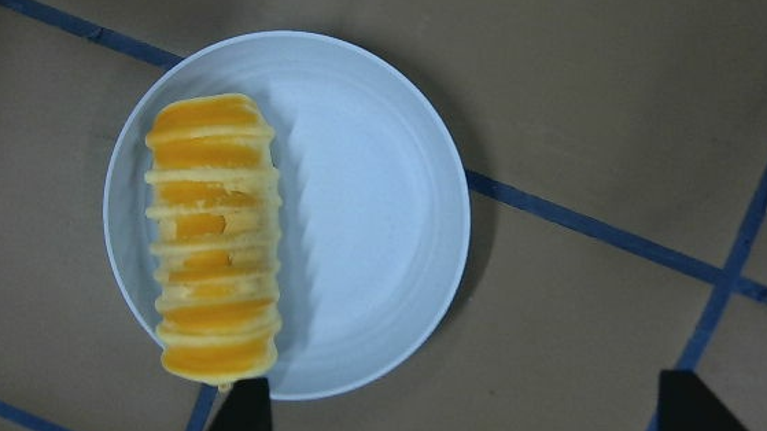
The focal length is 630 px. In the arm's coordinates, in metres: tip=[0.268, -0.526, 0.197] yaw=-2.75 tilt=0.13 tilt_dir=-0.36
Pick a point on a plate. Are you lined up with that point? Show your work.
Plate: at (375, 216)
Where the gripper would land: (468, 267)
Gap right in the image ≈ -0.052 m
Gap up in the image ≈ 0.025 m
Image right, in the arm's axes = (cos(yaw), sin(yaw)) = (cos(-2.75), sin(-2.75)) = (-0.924, -0.382)
Image up, in the arm's axes = (-sin(yaw), cos(yaw)) = (0.382, -0.924)
Move = gap right × image right + gap up × image up = -0.052 × (-0.924, -0.382) + 0.025 × (0.382, -0.924) = (0.058, -0.003) m
Goal = tip + move = (0.268, -0.526) + (0.058, -0.003) = (0.326, -0.529) m
Distance to move = √(0.058² + (-0.003)²) = 0.058 m
Lined up (within 0.02 m)? 0.058 ≥ 0.02, so no
